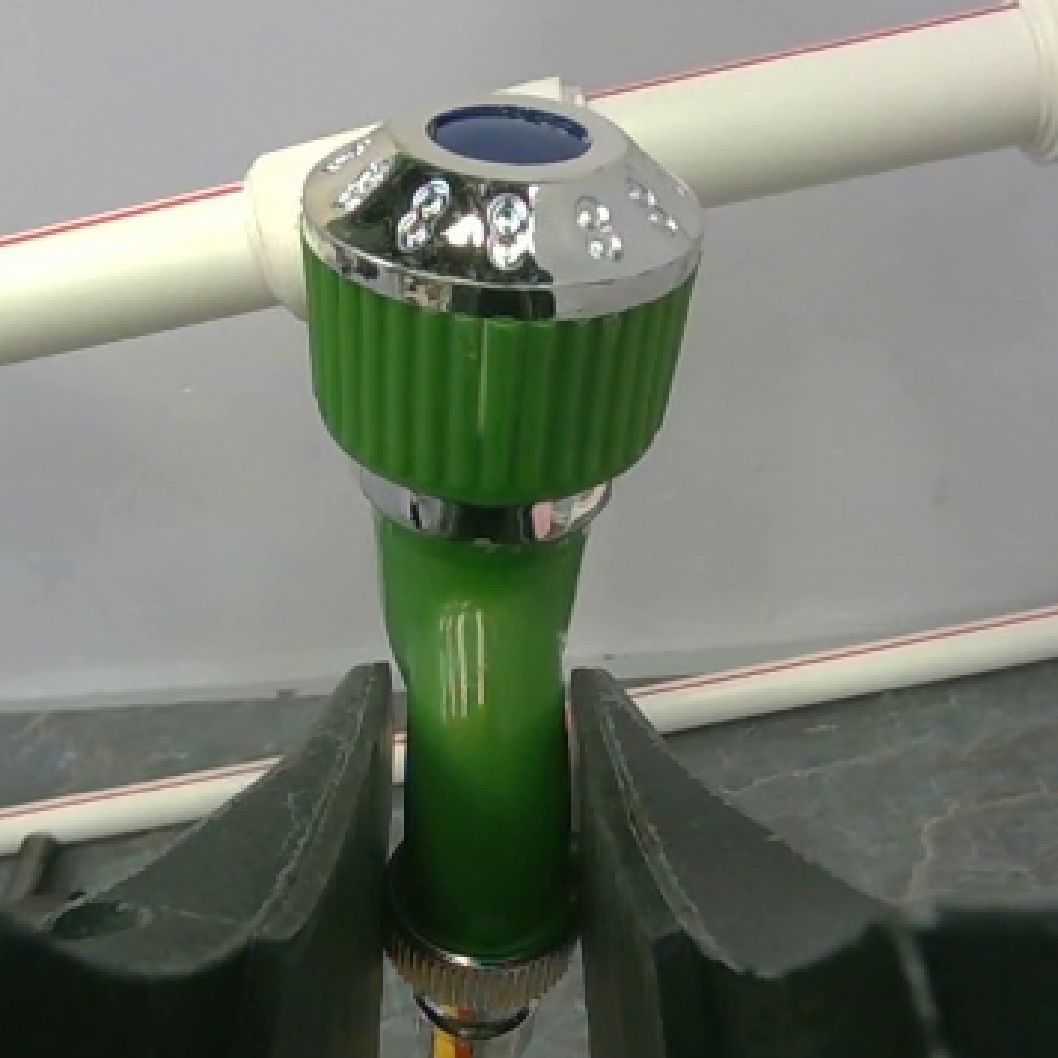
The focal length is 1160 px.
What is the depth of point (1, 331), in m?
0.227
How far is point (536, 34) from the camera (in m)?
0.465
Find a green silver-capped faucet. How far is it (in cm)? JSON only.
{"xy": [497, 251], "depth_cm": 9.3}
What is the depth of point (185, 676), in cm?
73.1
